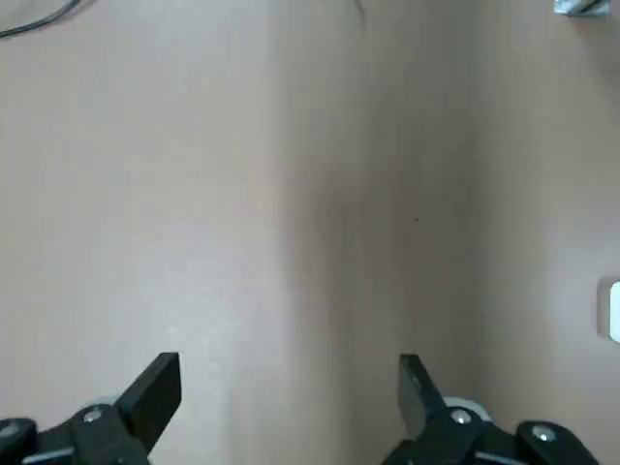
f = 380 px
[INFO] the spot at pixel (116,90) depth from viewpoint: 462 mm
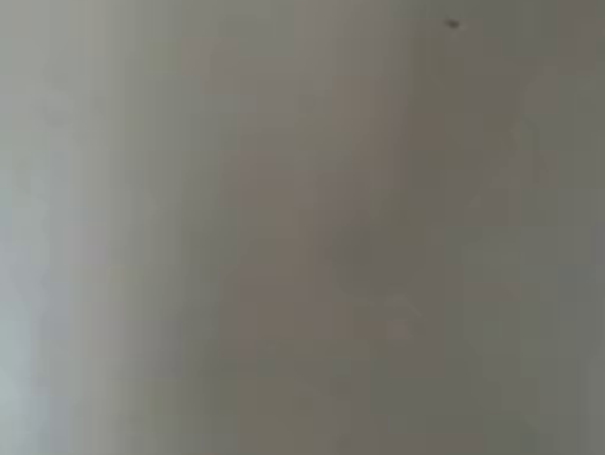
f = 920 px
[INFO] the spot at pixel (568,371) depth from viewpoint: 454 mm
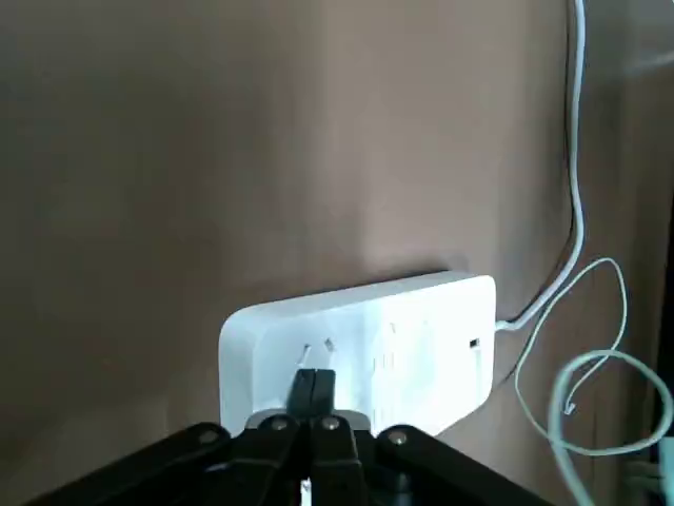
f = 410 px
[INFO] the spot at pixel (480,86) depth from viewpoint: 290 mm
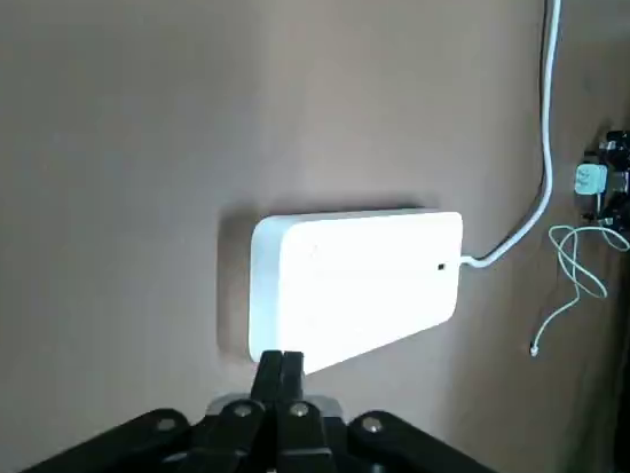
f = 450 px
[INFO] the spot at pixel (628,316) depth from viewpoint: 1039 mm
